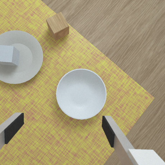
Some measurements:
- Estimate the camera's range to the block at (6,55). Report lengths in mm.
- The depth is 363 millimeters.
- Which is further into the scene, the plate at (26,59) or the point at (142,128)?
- Looks like the point at (142,128).
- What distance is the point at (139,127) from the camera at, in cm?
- Maybe 110 centimeters.
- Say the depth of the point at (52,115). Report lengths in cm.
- The point at (52,115) sits about 42 centimeters away.
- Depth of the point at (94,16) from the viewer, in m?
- I'd say 1.13 meters.
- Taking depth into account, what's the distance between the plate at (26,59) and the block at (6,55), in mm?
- approx 64 millimeters
